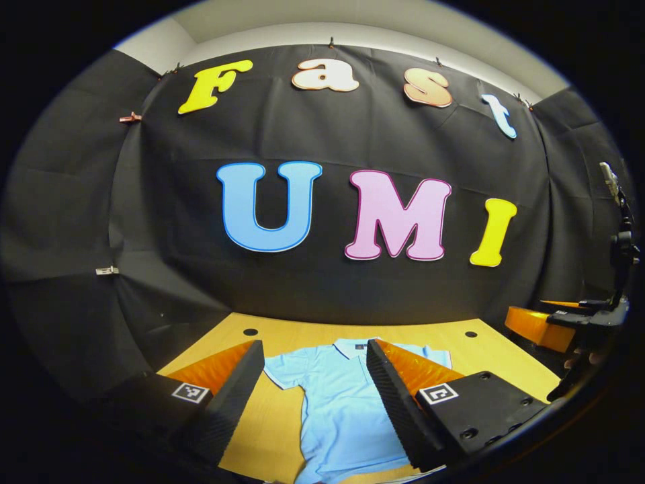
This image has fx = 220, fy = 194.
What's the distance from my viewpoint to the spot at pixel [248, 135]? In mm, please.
around 615 millimeters
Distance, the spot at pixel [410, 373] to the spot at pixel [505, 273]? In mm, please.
around 945 millimeters
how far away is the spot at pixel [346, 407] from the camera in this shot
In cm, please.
around 33 centimeters
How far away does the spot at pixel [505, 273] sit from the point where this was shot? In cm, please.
around 67 centimeters
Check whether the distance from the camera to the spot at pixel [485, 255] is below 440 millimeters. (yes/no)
no
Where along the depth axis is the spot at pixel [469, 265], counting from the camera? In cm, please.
around 68 centimeters
